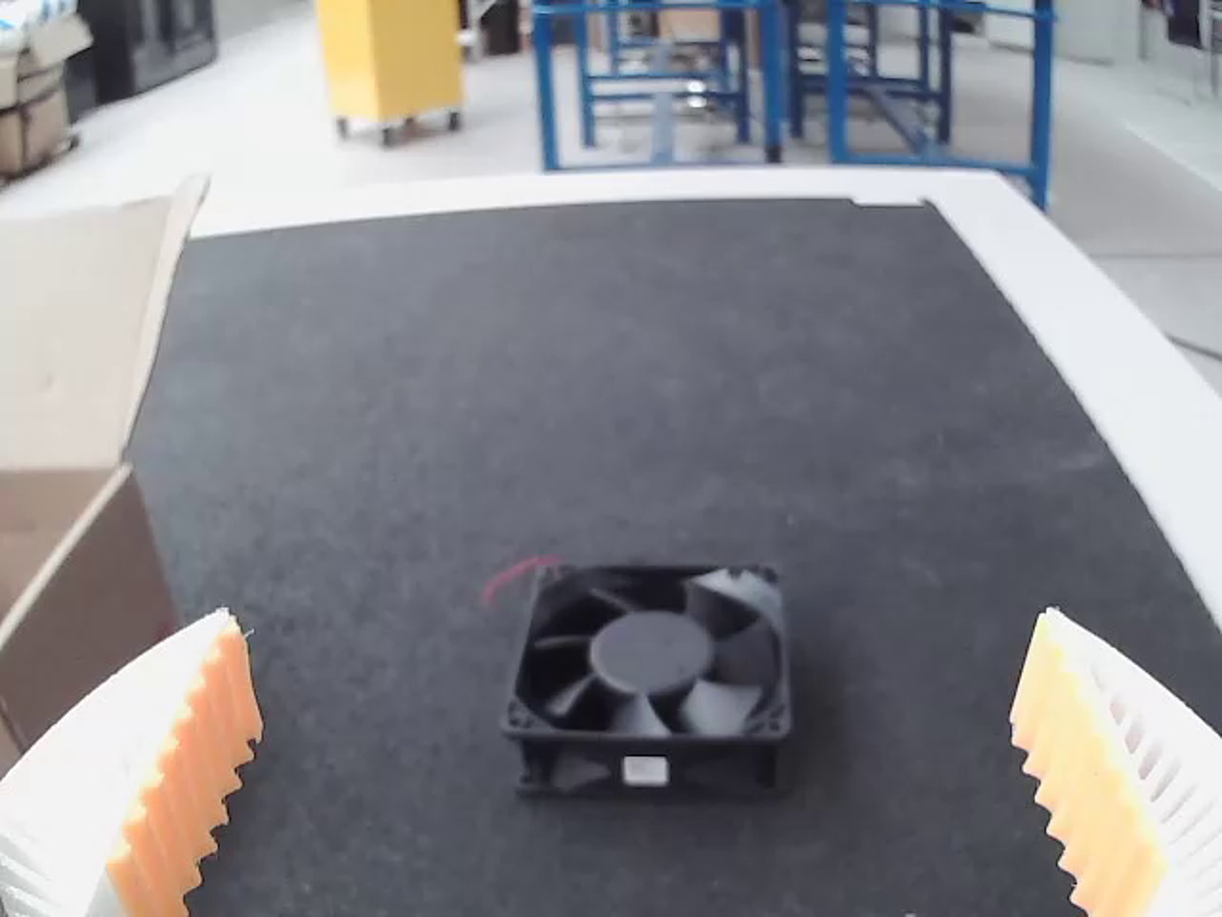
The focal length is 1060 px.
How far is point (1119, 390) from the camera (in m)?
0.59
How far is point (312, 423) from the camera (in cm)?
60.2
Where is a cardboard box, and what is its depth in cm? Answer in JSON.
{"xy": [86, 276], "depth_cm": 40.0}
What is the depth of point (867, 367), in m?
0.63
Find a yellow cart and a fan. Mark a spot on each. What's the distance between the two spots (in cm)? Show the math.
Yellow cart: pixel (392, 56), depth ≈ 449.2 cm
Fan: pixel (652, 673), depth ≈ 35.5 cm
Gap in the image plane ≈ 235.0 cm
Depth gap = 449.2 − 35.5 = 413.7 cm
Straight-line distance = √(gap in the image plane² + depth gap²) = √(235.0² + 413.7²) = 475.8 cm
